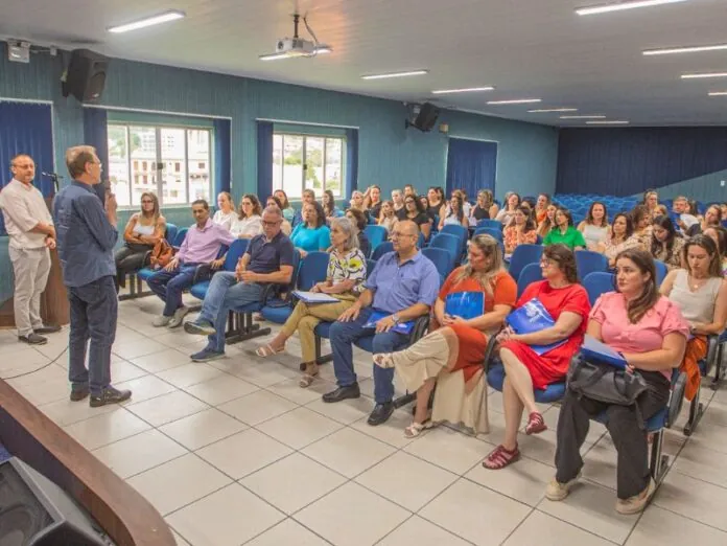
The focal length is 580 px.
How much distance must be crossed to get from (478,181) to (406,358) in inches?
453

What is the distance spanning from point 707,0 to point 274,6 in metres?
3.20

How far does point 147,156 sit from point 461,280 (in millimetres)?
5849

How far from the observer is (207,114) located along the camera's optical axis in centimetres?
813

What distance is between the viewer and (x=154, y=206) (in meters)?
6.32

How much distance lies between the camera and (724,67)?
6.97m

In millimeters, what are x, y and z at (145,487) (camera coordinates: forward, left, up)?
(2799, 1050, -1034)

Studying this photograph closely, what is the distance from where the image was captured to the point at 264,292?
4562 millimetres

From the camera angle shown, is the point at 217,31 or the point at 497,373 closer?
the point at 497,373

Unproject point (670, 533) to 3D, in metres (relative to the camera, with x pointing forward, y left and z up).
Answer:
(2.54, -1.34, -1.14)

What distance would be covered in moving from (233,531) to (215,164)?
6.78m

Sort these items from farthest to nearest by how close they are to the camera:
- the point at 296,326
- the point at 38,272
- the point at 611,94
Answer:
the point at 611,94 → the point at 38,272 → the point at 296,326

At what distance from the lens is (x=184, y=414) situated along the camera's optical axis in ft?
11.9

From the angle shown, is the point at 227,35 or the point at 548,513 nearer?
the point at 548,513

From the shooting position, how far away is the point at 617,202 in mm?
13383

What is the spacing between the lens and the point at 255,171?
884 cm

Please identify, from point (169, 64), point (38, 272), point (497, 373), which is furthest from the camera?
point (169, 64)

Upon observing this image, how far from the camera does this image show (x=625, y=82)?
835cm

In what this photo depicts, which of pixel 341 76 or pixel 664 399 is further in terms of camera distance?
pixel 341 76

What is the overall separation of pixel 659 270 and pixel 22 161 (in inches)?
195

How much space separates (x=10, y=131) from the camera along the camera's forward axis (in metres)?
6.29

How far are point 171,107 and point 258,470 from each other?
605cm

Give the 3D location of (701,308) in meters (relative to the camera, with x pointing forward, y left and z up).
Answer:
(3.56, -2.07, -0.21)
